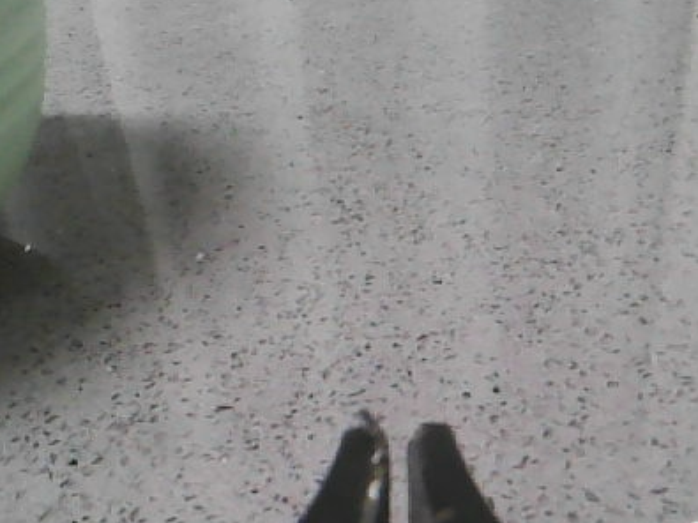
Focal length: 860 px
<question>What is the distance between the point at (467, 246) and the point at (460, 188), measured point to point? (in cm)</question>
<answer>3.8 cm</answer>
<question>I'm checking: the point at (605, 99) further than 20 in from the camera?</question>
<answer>no</answer>
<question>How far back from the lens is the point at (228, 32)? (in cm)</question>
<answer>46.8 cm</answer>
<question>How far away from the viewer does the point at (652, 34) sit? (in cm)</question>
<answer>41.5 cm</answer>
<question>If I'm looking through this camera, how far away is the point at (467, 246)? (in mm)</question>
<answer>267 mm</answer>
